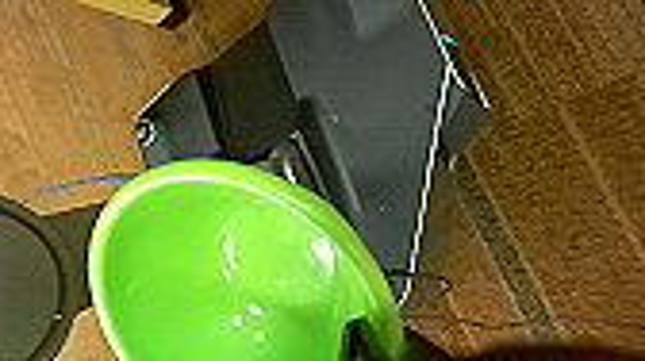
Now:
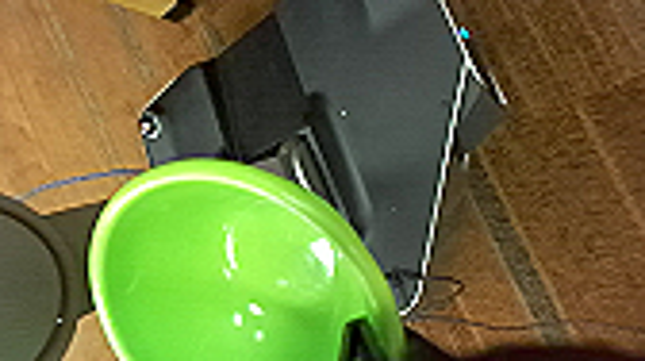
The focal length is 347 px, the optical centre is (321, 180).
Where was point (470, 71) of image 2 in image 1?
[451, 74]
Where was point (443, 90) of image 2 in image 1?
[427, 93]
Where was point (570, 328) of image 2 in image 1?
[558, 324]
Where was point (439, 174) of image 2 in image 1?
[424, 178]
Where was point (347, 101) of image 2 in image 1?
[335, 106]
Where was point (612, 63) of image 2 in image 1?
[592, 67]
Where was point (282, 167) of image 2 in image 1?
[273, 169]
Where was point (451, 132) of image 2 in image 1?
[435, 136]
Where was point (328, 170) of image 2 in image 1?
[317, 172]
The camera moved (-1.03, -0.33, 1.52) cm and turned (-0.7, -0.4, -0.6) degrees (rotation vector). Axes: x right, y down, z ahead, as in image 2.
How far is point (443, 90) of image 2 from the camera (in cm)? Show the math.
Match in image 1: (427, 93)
Lens distortion: small
With the camera's turn undone = (427, 93) rotated by (0.7, 0.4, 0.6) degrees = (431, 89)
Parallax in x = 431 − 443 = -12 px
Pixels from centre = 431 − 321 = 110 px
Depth = (focal length × move right − pixels from centre × move ahead) ÷ parallax = (347 × (-1.03) − 110 × 1.52) ÷ (-12) = (-357.41 − 167.2) ÷ (-12) = -524.61 ÷ (-12) = 43.7 cm
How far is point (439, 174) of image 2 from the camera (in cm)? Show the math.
Match in image 1: (424, 178)
Lens distortion: small
With the camera's turn undone = (424, 178) rotated by (0.7, 0.4, 0.6) degrees = (427, 175)
Parallax in x = 427 − 439 = -12 px
Pixels from centre = 427 − 321 = 106 px
Depth = (focal length × move right − pixels from centre × move ahead) ÷ parallax = (347 × (-1.03) − 106 × 1.52) ÷ (-12) = (-357.41 − 161.12) ÷ (-12) = -518.53 ÷ (-12) = 43.2 cm
